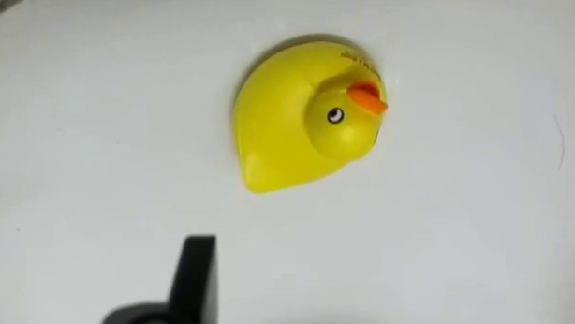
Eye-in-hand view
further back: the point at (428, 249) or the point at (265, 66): point at (428, 249)
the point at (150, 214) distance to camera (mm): 287
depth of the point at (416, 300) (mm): 315
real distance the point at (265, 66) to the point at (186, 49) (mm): 31
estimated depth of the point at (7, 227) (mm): 274
